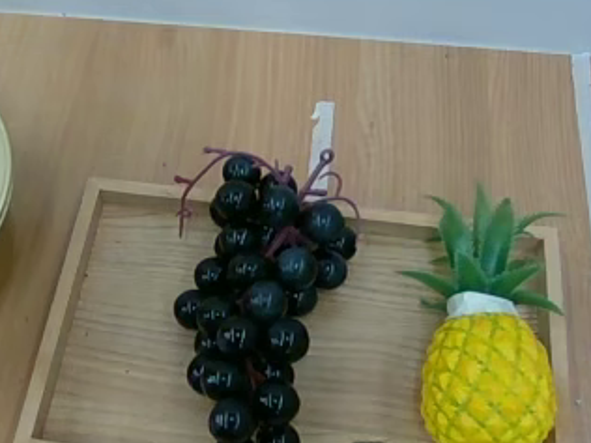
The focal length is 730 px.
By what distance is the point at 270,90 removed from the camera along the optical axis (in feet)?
1.57

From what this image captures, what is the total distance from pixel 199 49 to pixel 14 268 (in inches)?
7.66

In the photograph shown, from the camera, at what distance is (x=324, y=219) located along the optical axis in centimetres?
36.5

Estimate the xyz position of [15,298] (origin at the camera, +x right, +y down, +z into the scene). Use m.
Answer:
(-0.157, 0.043, 0.392)

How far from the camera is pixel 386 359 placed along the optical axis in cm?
37.5

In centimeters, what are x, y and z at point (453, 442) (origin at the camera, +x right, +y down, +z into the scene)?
(6.9, 9.7, 31.8)

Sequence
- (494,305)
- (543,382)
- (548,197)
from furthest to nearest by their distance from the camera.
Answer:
(548,197) > (494,305) > (543,382)

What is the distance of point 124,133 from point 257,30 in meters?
0.12

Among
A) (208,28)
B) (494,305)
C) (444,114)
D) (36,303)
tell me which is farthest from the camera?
(208,28)

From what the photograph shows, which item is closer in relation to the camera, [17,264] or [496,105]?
[17,264]

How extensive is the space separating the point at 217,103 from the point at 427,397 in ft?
0.78

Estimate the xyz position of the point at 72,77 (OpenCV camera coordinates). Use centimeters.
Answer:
(-14.9, -9.6, 47.7)

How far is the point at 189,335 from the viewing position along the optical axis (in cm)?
37.6

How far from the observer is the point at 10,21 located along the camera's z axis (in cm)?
50.1

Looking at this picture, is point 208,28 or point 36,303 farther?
point 208,28

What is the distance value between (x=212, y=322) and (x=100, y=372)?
0.235ft

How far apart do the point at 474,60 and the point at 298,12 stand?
0.12m

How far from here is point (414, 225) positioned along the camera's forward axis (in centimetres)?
40.1

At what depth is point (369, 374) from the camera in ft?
1.22

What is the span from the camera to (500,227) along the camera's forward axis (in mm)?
348

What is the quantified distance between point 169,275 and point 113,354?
0.05 metres

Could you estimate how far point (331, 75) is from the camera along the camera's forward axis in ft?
1.60

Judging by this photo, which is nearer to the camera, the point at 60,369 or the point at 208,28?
the point at 60,369
